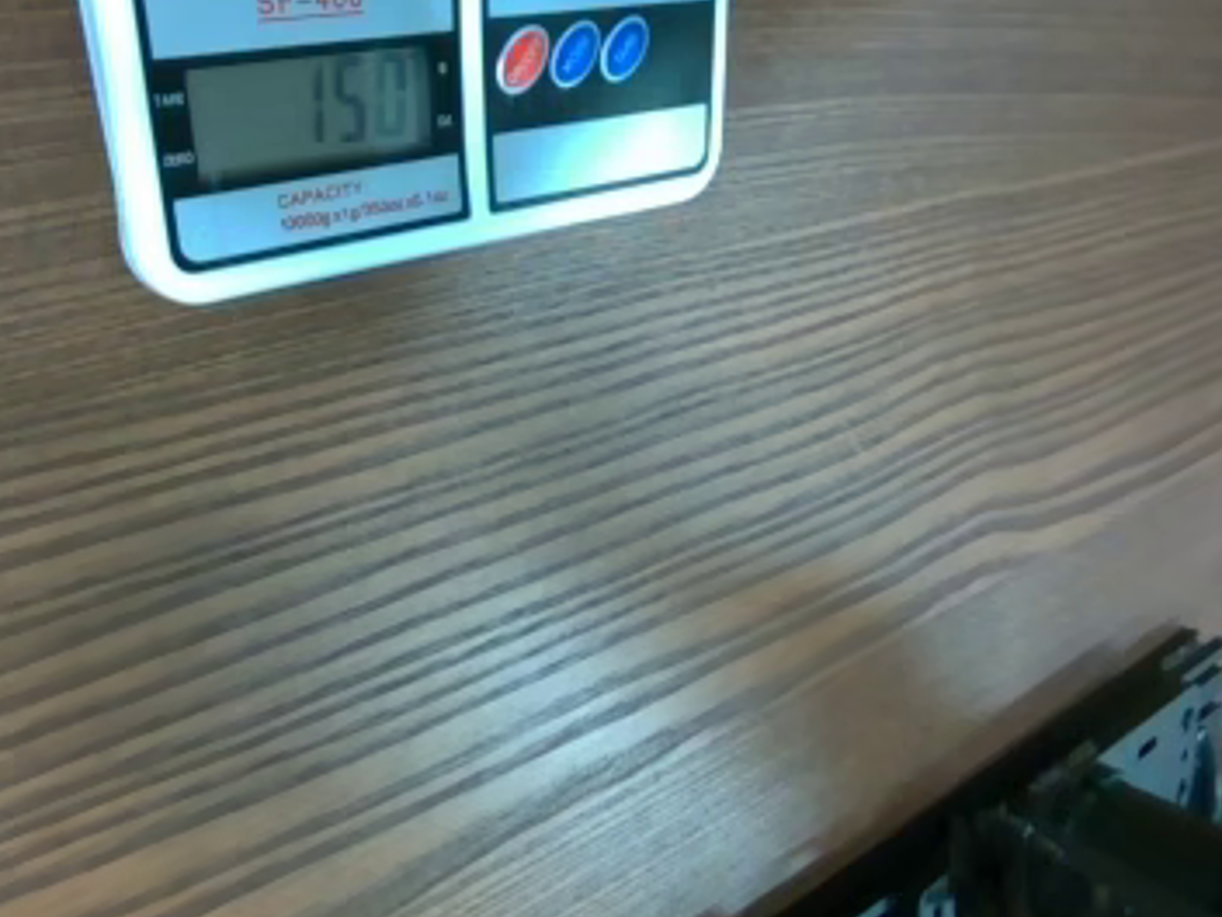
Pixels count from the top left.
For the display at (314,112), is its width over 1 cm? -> yes
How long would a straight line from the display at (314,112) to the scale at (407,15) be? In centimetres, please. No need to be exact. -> 3 cm
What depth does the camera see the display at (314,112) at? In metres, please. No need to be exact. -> 0.21 m
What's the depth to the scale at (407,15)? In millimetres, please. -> 219 mm
